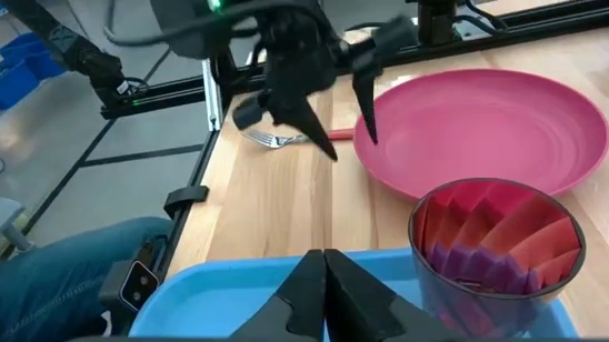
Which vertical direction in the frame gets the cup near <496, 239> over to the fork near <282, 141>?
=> Up.
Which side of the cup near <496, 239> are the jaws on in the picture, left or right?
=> Left.
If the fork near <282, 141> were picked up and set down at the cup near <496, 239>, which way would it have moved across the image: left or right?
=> Right.
